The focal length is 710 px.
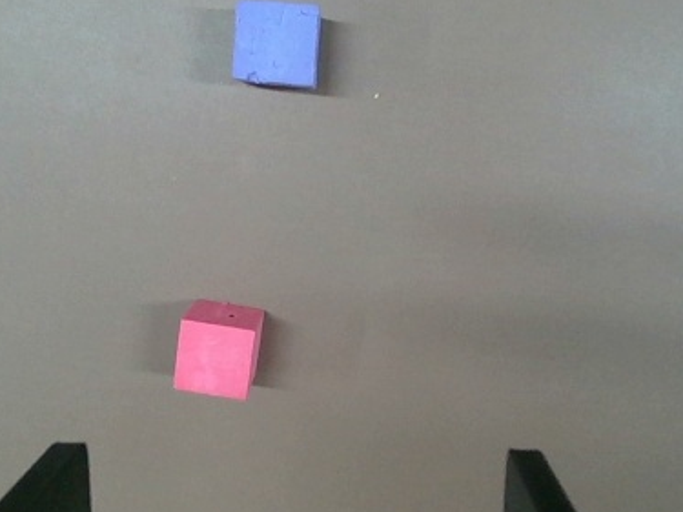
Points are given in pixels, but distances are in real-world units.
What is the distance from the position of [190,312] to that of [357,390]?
0.540 feet

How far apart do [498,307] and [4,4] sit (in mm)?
483

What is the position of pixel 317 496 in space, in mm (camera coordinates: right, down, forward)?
(-21, 218, 651)

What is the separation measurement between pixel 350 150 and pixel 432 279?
0.131m

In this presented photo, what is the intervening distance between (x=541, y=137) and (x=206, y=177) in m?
0.283

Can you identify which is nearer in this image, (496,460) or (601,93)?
(601,93)

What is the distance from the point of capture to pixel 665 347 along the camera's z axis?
0.623 m

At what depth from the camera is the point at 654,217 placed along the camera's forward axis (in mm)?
600

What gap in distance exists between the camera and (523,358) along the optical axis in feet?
2.048

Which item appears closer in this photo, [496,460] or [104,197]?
[104,197]

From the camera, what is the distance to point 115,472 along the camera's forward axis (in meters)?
0.647

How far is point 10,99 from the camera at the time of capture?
0.579 m

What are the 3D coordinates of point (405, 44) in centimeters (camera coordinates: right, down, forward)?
(5.2, -17.3, 57.1)

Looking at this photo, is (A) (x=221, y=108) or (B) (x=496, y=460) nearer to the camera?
(A) (x=221, y=108)

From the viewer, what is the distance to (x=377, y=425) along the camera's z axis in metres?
0.637

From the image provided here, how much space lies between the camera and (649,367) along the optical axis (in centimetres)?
62.6

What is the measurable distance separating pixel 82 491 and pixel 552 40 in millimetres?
527

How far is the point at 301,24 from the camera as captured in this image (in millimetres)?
513

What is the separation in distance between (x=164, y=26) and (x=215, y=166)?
12.1 cm

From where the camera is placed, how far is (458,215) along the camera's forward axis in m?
0.599

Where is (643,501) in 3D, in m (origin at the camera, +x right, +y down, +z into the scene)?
(0.277, 0.224, 0.652)
